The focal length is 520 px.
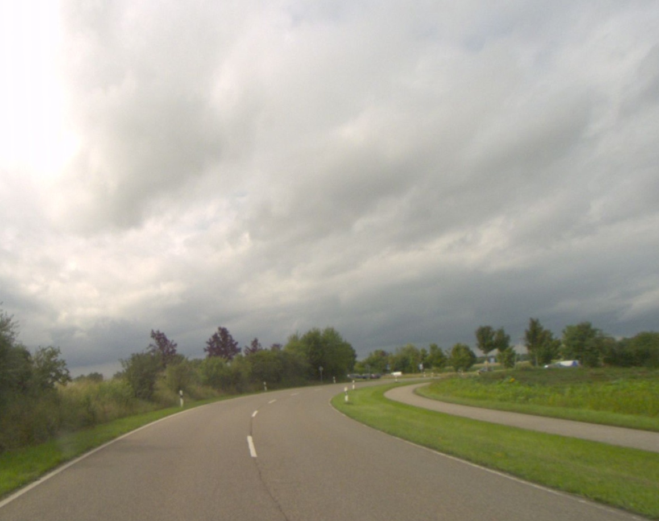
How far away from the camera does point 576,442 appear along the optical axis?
48.0 feet

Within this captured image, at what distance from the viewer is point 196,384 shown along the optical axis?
42927mm

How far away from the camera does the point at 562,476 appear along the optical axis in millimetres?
9466

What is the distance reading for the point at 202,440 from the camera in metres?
14.3

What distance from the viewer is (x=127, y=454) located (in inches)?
421

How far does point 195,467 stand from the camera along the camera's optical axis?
958 cm

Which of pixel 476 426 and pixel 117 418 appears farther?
pixel 117 418

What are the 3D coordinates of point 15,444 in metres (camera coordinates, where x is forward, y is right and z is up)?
(11.00, -7.87, -4.40)

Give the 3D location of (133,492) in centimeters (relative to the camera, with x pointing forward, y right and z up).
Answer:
(691, -292, -343)

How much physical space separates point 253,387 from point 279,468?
1917 inches

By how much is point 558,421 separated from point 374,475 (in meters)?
12.2

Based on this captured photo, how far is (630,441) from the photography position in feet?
48.7

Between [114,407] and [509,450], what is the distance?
1637cm

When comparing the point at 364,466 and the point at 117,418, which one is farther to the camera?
the point at 117,418

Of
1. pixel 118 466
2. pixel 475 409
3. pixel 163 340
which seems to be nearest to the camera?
pixel 118 466

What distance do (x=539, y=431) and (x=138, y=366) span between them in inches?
884

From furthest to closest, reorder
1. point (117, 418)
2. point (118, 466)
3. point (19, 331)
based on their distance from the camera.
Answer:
point (117, 418) > point (19, 331) > point (118, 466)

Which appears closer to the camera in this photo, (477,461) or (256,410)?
(477,461)

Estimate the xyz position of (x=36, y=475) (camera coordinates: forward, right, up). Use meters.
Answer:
(7.86, -5.24, -3.72)

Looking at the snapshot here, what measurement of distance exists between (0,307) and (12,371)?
158 centimetres

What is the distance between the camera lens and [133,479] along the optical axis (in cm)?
784

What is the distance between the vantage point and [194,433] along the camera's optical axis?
53.3ft

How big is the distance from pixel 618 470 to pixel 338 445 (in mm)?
5901
